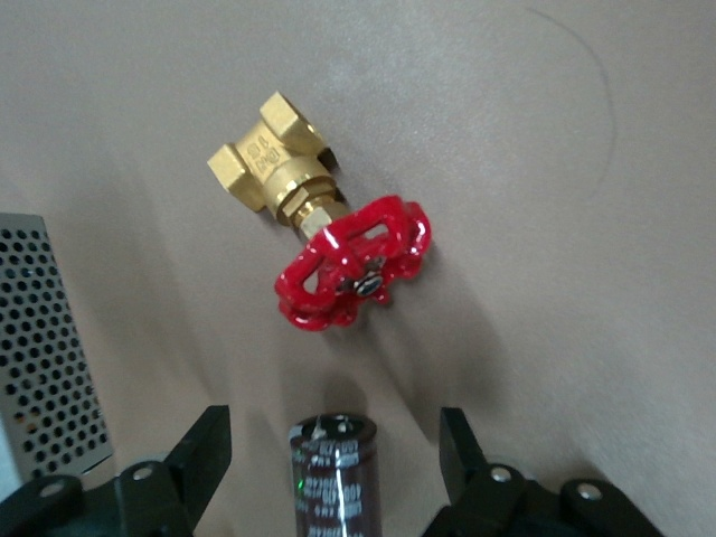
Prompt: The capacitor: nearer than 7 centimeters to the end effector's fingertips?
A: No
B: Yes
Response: B: Yes

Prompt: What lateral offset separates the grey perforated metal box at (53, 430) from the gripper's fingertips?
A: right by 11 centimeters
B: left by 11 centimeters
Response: B: left by 11 centimeters

